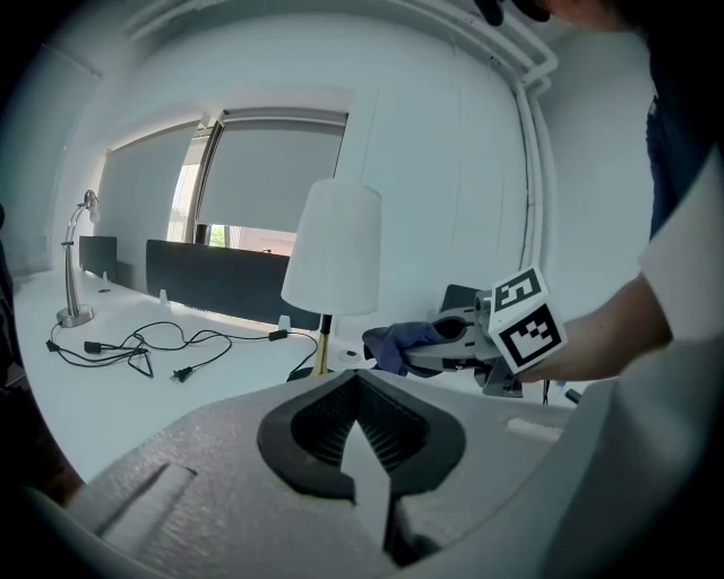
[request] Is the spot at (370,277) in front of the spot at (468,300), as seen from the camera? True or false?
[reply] True.
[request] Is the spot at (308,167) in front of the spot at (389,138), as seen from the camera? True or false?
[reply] False.
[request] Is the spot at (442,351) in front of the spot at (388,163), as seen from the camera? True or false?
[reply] True.
